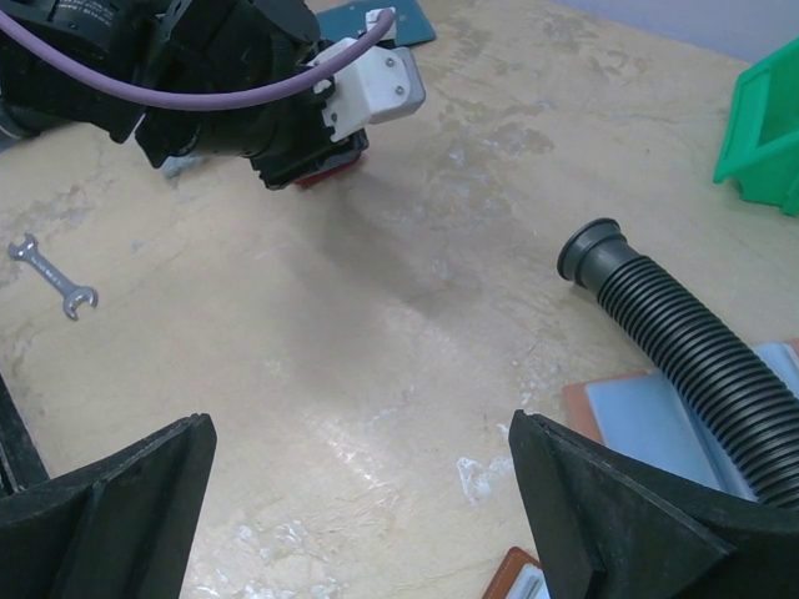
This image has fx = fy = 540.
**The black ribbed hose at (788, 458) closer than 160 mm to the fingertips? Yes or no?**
No.

